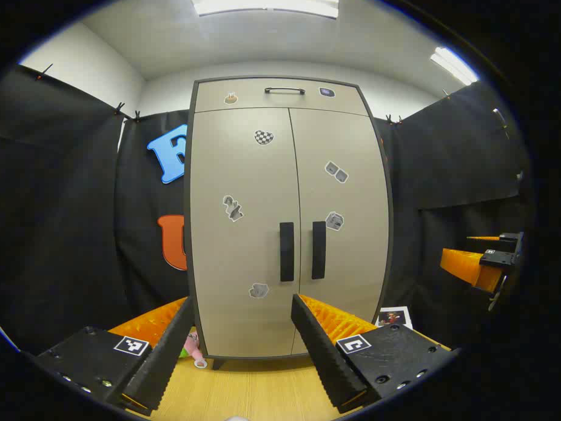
The segment joining the spot at pixel 268,333 and the shoe cabinet near 284,218 has a length of 348 mm.
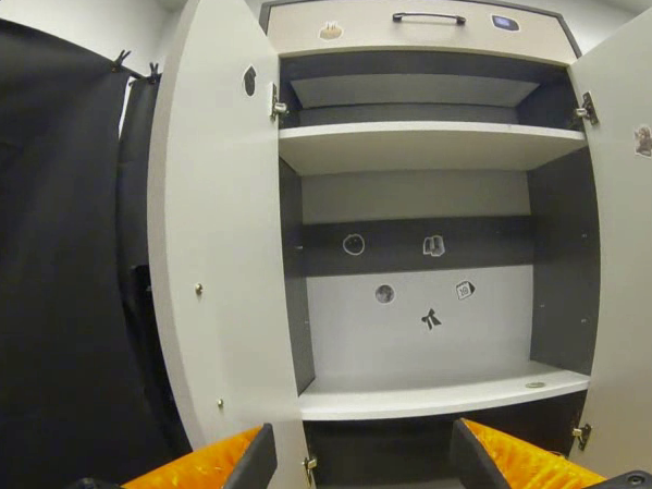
The segment joining the spot at pixel 167,199 and the spot at pixel 423,396 has a length of 492 mm.
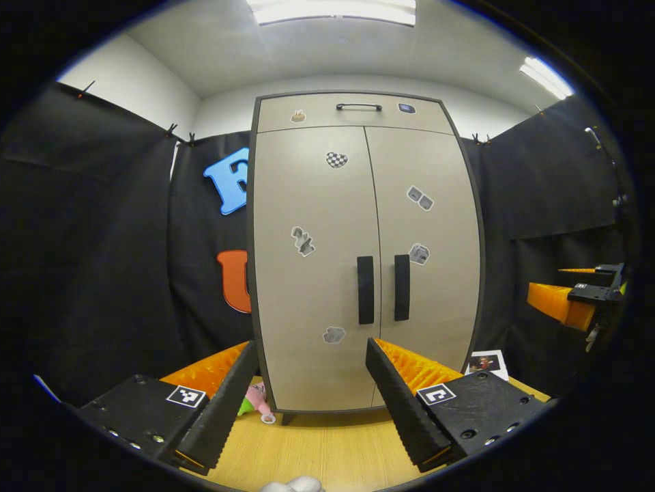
The segment joining the tall beige double-door shoe cabinet near 317,205 and the spot at pixel 143,262 has a length of 775 mm.
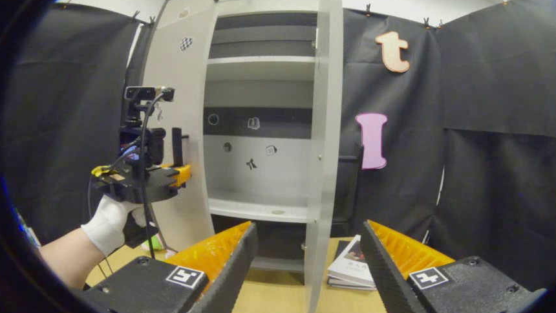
The segment joining the spot at pixel 253,13 and the spot at pixel 365,179 has a length of 973 mm.
